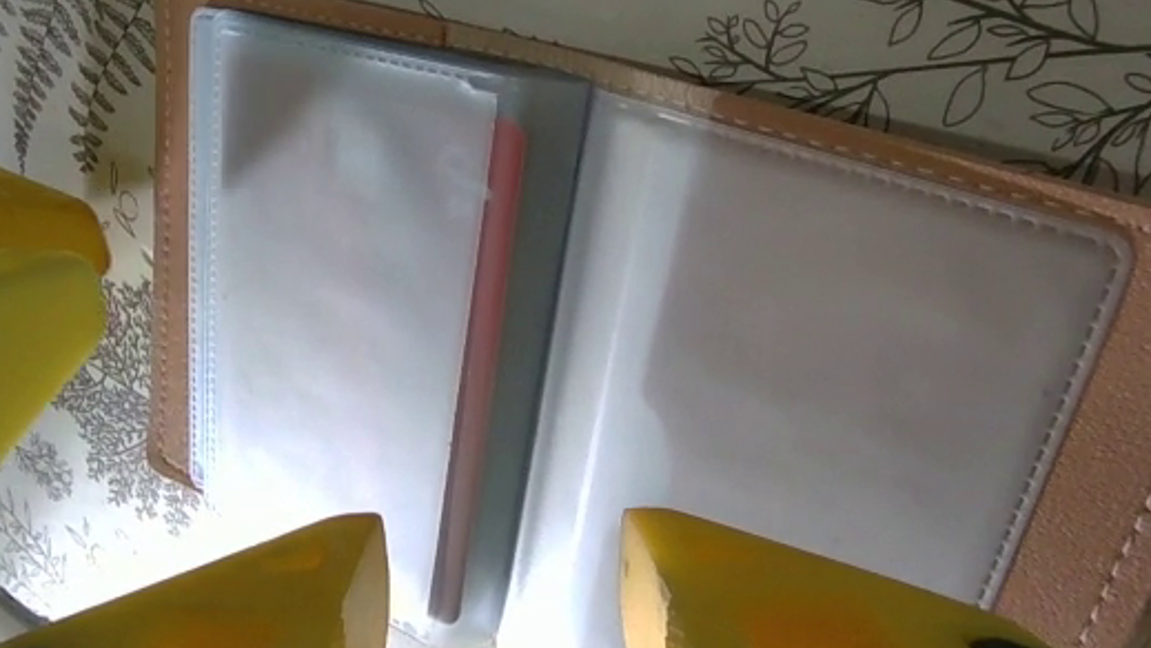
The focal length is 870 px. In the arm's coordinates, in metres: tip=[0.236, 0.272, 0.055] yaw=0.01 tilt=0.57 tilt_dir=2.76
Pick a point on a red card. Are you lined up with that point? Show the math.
Red card: pixel (493, 336)
Where the gripper would land: (619, 434)
Error right in the image ≈ -0.019 m
Error up in the image ≈ 0.011 m
Image right, in the arm's axes = (cos(yaw), sin(yaw)) = (cos(0.01), sin(0.01)) = (1.000, 0.010)
Image up, in the arm's axes = (-sin(yaw), cos(yaw)) = (-0.010, 1.000)
Move = error right · image right + error up · image up = -0.019 · (1.000, 0.010) + 0.011 · (-0.010, 1.000) = (-0.019, 0.011) m
Goal = tip + move = (0.236, 0.272) + (-0.019, 0.011) = (0.217, 0.283) m
Length of the move = √((-0.019)² + 0.011²) = 0.022 m
Lined up (within 0.02 m)? 0.022 ≥ 0.02, so no
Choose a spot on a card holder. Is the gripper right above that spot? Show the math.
Card holder: pixel (821, 360)
Where the gripper would land: (619, 434)
Error right in the image ≈ 0.025 m
Error up in the image ≈ 0.016 m
Image right, in the arm's axes = (cos(yaw), sin(yaw)) = (cos(0.01), sin(0.01)) = (1.000, 0.010)
Image up, in the arm's axes = (-sin(yaw), cos(yaw)) = (-0.010, 1.000)
Move = error right · image right + error up · image up = 0.025 · (1.000, 0.010) + 0.016 · (-0.010, 1.000) = (0.025, 0.016) m
Goal = tip + move = (0.236, 0.272) + (0.025, 0.016) = (0.261, 0.288) m
Length of the move = √(0.025² + 0.016²) = 0.030 m
Lined up (within 0.02 m)? 0.030 ≥ 0.02, so no
